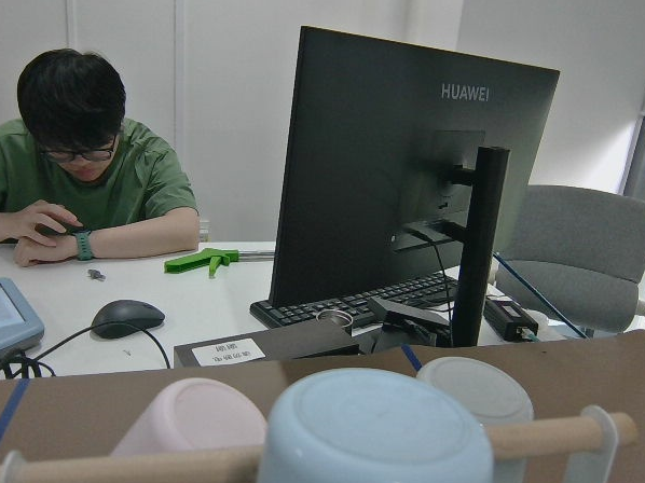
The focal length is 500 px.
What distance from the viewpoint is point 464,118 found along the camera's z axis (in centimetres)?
67.4

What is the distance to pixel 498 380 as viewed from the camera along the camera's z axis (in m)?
0.257

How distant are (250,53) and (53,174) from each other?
133.5cm

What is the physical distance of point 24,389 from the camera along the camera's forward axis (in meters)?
0.463

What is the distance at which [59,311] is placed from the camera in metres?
0.816

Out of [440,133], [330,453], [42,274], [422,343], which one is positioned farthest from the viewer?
[42,274]

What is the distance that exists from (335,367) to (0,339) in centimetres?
46.8

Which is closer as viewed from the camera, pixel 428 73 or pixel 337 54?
pixel 337 54

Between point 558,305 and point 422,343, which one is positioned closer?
point 422,343

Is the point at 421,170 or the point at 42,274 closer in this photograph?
the point at 421,170

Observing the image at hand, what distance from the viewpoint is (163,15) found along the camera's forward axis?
81.89 inches

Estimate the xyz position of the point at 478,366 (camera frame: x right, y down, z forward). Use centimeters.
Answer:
(8.3, 6.6, 26.6)

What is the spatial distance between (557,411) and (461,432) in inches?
16.71

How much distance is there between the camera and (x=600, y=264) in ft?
5.112

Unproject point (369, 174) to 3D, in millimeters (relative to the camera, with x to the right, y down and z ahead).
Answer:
(56, -81, 600)

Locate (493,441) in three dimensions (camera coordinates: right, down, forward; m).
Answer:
(0.066, 0.078, 0.195)

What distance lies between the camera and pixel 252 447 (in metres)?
0.178

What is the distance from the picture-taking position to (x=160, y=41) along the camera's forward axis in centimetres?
210.9

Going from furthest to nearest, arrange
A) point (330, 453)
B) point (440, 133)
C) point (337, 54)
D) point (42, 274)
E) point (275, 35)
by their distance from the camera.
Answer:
point (275, 35), point (42, 274), point (440, 133), point (337, 54), point (330, 453)

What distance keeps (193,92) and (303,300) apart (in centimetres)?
184.3

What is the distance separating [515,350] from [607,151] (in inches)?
73.31

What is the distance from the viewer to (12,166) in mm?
1086

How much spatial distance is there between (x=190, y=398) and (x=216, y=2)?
2231mm
